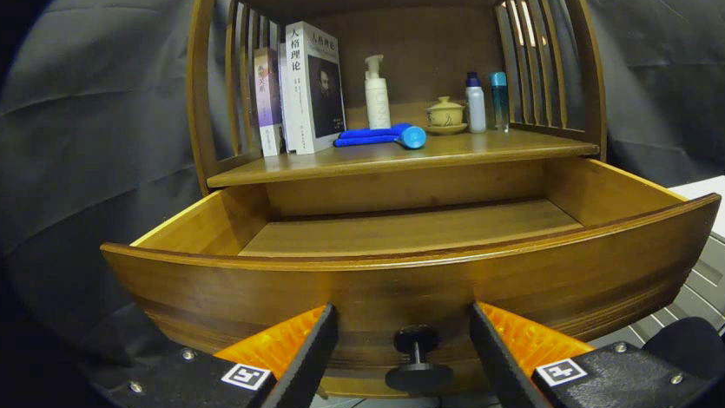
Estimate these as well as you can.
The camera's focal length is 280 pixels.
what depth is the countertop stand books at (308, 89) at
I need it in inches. 17.0 in
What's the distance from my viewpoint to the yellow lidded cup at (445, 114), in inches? 19.2 in
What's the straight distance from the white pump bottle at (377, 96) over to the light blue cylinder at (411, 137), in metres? 0.187 m
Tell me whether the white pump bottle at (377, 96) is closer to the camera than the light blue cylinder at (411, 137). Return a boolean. false
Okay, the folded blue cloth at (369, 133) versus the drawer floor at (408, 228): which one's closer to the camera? the drawer floor
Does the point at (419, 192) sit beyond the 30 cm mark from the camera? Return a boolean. true
